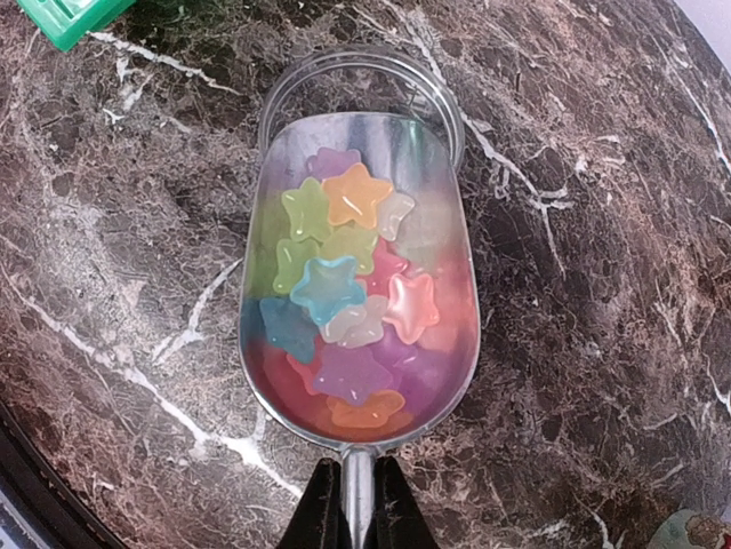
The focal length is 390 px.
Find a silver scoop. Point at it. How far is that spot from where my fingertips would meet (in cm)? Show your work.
Where the fingertips would meet: pixel (356, 474), depth ≈ 9.4 cm
Silver scoop: pixel (402, 153), depth ≈ 11.6 cm
Ahead = object depth - fingertip depth = 11.6 - 9.4 = 2.2 cm
Right of the fingertips ≈ 1.4 cm
Down from the fingertips ≈ -8.9 cm
Distance = √(ahead² + right² + down²) = √(2.2² + 1.4² + (-8.9)²) = 9.3 cm
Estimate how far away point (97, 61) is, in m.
0.194
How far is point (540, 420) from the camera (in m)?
0.206
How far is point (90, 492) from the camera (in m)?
0.172
